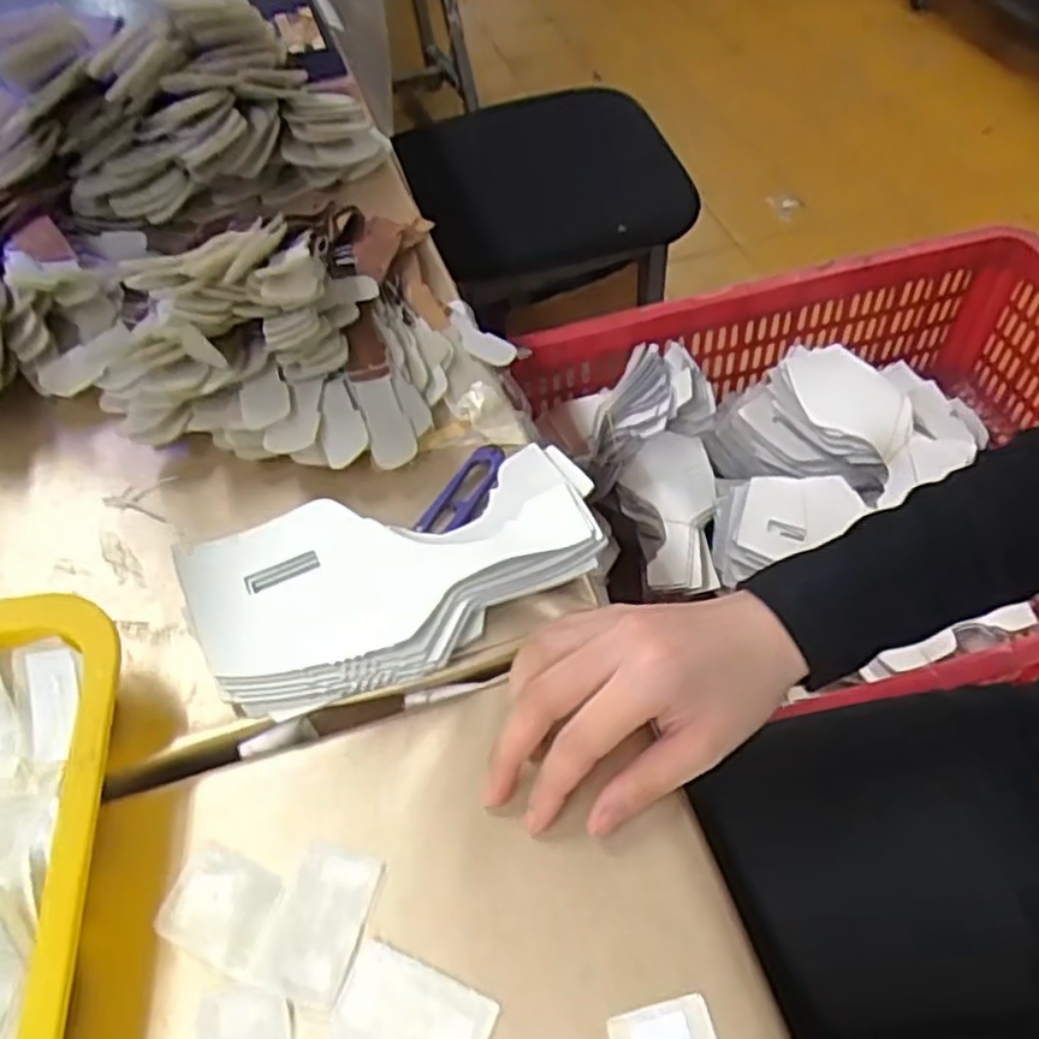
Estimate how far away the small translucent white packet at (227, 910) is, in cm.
32.5
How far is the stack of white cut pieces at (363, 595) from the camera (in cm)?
40.1
